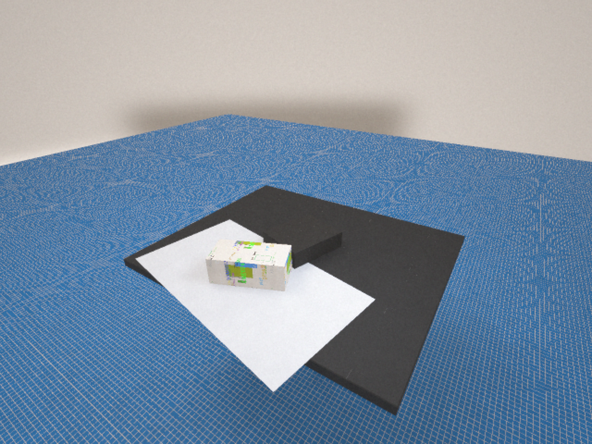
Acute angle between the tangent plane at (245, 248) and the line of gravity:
90°
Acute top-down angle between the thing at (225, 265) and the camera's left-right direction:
10°
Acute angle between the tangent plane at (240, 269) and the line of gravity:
0°
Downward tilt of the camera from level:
29°
